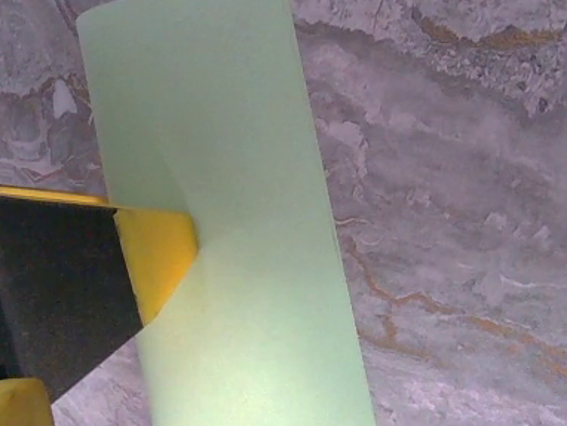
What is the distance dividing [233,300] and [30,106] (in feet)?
0.534

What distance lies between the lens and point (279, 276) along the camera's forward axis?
19.8cm

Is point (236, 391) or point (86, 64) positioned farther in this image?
point (86, 64)

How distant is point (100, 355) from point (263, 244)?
0.063 m

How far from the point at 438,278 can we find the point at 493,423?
4.1cm

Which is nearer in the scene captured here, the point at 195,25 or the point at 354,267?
the point at 354,267

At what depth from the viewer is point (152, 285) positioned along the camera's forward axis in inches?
6.93

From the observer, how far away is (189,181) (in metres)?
0.222

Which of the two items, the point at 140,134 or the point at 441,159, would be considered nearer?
the point at 441,159

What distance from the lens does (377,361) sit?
17.6cm

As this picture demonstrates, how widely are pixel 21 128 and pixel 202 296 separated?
0.153 m

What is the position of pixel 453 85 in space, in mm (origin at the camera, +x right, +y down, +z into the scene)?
(44, -33, 144)

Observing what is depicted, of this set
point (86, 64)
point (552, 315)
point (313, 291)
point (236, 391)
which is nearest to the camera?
point (552, 315)

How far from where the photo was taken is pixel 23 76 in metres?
0.301

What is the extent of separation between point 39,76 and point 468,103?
0.741 ft

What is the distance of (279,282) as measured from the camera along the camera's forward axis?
7.83 inches

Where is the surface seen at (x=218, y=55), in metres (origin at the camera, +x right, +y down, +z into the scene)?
(-0.022, -0.055, 0.201)

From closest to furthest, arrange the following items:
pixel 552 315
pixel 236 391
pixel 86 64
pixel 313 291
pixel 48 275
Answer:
pixel 552 315
pixel 48 275
pixel 313 291
pixel 236 391
pixel 86 64

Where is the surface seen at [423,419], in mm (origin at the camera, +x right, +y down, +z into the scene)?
(41, 60, 167)

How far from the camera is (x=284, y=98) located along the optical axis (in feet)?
0.604

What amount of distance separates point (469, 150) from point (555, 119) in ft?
0.075

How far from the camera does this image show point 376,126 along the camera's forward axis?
16.2 centimetres

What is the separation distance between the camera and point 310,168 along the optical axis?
18.1 cm
